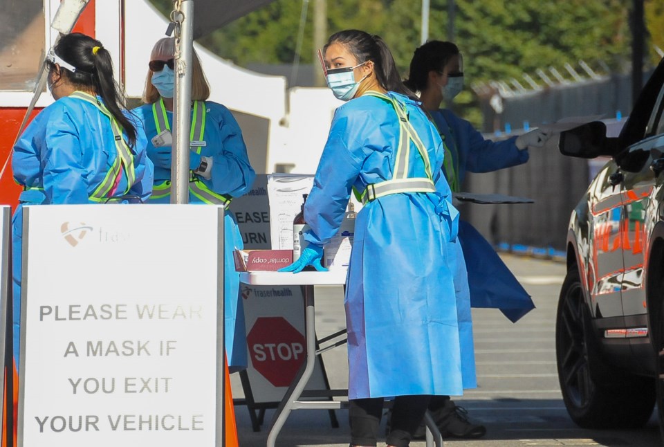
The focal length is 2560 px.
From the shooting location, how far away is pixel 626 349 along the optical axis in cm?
1256

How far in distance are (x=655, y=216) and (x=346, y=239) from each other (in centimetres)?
155

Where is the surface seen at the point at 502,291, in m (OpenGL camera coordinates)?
(0.93, -0.37, -13.91)

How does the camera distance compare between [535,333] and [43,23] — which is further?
[535,333]

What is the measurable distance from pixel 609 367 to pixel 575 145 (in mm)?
1239

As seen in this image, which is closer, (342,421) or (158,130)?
(158,130)

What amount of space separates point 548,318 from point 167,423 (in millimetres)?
21111

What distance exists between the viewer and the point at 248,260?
1087 cm

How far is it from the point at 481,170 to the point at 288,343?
4.77 ft

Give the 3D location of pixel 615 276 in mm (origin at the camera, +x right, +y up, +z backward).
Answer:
(1422, -266, -12852)

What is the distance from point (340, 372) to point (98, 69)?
958 cm

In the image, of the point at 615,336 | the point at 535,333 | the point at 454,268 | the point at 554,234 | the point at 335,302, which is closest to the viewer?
the point at 454,268

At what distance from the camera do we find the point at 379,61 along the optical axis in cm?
1067

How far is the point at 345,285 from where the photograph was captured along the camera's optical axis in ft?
34.8

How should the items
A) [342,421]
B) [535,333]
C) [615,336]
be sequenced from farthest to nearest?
[535,333], [342,421], [615,336]

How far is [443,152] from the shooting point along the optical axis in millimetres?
10750

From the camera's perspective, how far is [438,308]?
10164 millimetres

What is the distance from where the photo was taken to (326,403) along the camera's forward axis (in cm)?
1132

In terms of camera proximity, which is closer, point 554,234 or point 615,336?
point 615,336

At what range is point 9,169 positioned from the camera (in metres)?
14.1

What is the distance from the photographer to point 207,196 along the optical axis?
40.6 ft

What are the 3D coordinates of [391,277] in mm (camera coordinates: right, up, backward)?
(232, -213, -10047)

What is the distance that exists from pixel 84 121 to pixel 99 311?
1465 millimetres
